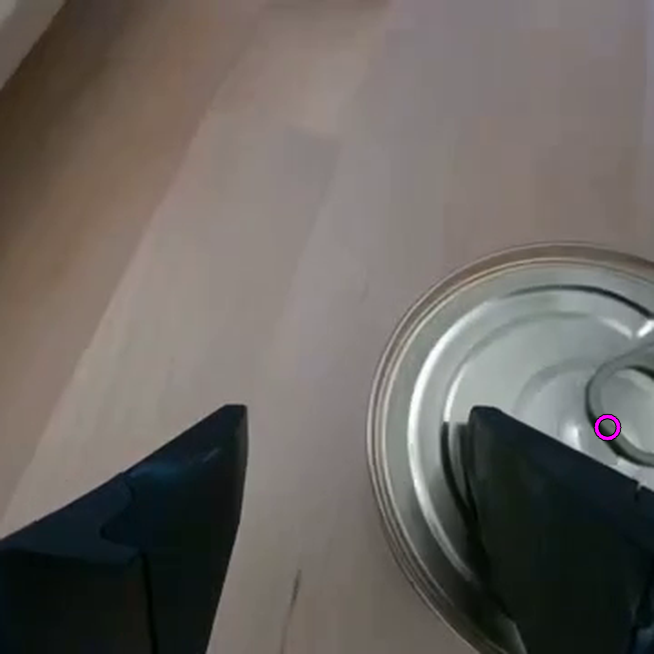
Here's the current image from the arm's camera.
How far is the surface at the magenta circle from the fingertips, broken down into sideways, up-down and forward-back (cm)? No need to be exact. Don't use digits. four centimetres right, zero centimetres up, zero centimetres back
